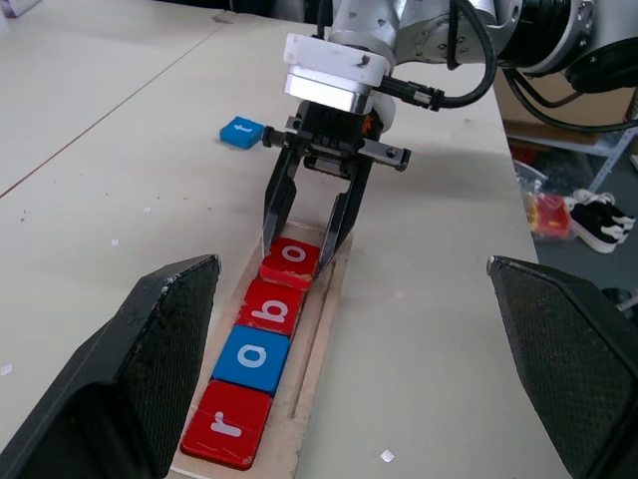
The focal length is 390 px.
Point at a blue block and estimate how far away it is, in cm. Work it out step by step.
Location: (251, 361)
Edge pixels: (224, 350), (283, 367)
Span in pixels = sqrt((283 - 224)^2 + (367 - 350)^2) = 61 px
Real span: about 3.0 cm
Depth = focal length * real span / span in pixels = 390 * 3.0 / 61 = 19.2 cm
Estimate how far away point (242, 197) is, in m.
0.286
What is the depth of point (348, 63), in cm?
18.8
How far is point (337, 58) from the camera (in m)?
0.188
